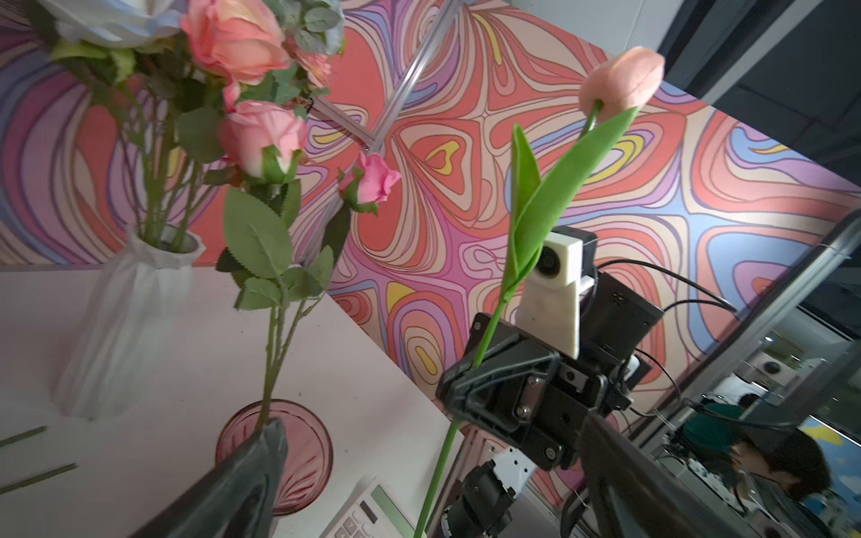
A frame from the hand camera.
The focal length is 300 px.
the peach tulip measured width: 2.9cm
the white vase or the peach tulip farther away: The white vase
